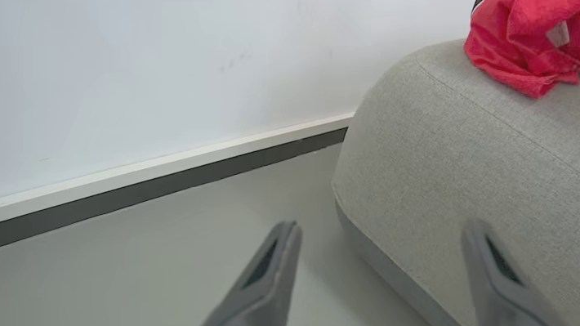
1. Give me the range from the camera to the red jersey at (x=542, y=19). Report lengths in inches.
I'd estimate 13.3 in.
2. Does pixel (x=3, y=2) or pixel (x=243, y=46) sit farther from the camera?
Pixel (x=243, y=46) is further away.
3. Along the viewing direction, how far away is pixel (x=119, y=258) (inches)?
Maybe 21.9 in.
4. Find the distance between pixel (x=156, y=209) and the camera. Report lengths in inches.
About 25.0 in from the camera.
